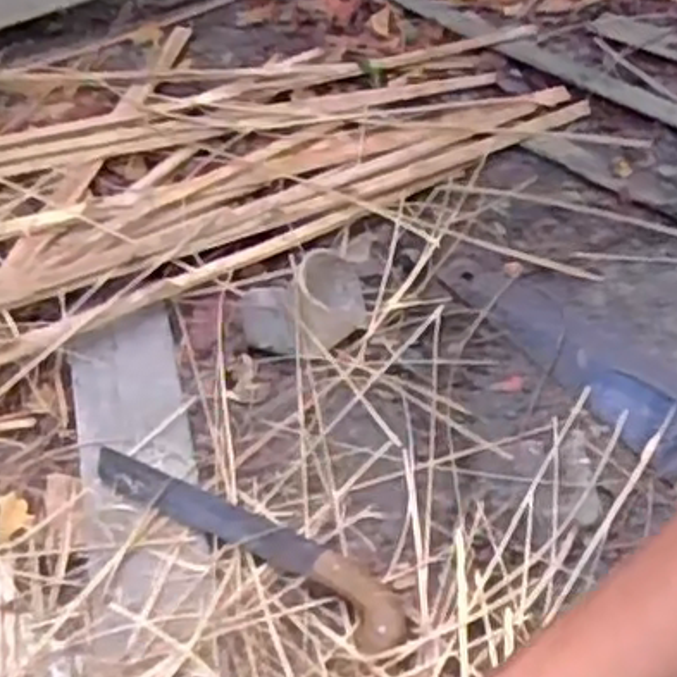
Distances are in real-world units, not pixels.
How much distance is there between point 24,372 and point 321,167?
0.370 m

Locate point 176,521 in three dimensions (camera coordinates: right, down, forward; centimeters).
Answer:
(-12.8, 14.5, 89.2)

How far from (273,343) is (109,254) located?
0.634 feet

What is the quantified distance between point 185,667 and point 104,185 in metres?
0.550

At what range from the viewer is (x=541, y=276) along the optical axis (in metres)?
1.008

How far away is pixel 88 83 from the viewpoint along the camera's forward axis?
4.159 feet

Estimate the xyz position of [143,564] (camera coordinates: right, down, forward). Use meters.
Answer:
(-0.149, 0.173, 0.870)

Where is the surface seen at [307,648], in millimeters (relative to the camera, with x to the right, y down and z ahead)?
(-20, 221, 797)

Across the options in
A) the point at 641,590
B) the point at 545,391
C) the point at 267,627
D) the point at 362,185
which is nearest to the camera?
the point at 641,590

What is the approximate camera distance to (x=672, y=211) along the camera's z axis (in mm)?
1028

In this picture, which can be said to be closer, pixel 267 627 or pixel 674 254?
pixel 267 627

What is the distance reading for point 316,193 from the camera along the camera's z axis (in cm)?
108.2

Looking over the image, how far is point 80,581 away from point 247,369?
0.233 m

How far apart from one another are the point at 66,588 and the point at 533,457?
37.9 centimetres

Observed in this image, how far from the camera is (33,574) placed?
887mm

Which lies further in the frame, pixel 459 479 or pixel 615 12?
pixel 615 12

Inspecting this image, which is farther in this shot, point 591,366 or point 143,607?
point 591,366

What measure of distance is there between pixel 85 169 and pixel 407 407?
47.1 centimetres

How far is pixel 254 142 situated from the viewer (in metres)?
1.170

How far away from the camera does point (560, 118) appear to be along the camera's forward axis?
3.755 feet

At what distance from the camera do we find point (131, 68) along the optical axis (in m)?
1.297

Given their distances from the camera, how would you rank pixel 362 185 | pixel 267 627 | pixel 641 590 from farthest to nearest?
1. pixel 362 185
2. pixel 267 627
3. pixel 641 590

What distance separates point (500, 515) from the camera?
0.836m
